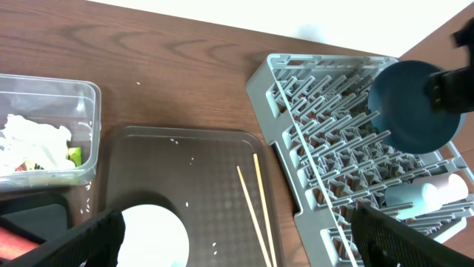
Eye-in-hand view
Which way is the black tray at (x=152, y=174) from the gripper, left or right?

left

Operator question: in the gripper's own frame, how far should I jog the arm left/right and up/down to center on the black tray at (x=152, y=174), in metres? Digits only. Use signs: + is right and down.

[-0.146, 0.168]

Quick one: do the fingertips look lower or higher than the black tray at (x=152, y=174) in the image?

lower

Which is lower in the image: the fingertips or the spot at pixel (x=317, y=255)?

the spot at pixel (x=317, y=255)

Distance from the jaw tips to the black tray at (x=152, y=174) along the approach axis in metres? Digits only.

0.263

